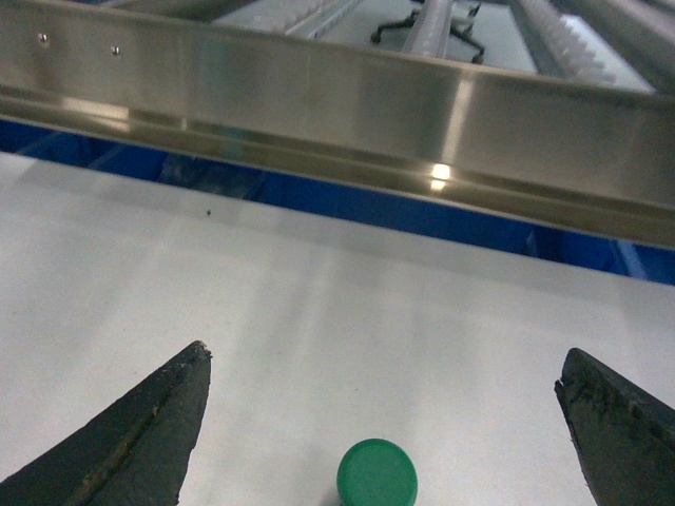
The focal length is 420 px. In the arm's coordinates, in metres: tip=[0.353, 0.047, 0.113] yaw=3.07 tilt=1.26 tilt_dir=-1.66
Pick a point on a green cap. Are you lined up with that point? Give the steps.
Green cap: at (377, 472)
Where the gripper would land, going straight down: (353, 486)
Error right in the picture ≈ 0.011 m
Error up in the picture ≈ 0.006 m
Picture right, in the arm's axes = (cos(yaw), sin(yaw)) = (cos(3.07), sin(3.07)) = (-0.997, 0.072)
Picture up, in the arm's axes = (-sin(yaw), cos(yaw)) = (-0.072, -0.997)
Move = error right × picture right + error up × picture up = 0.011 × (-0.997, 0.072) + 0.006 × (-0.072, -0.997) = (-0.011, -0.005) m
Target = tip + move = (0.353, 0.047) + (-0.011, -0.005) = (0.342, 0.042) m
Distance to move = √((-0.011)² + (-0.005)²) = 0.012 m
Lined up (within 0.02 m)? 0.012 < 0.02, so yes
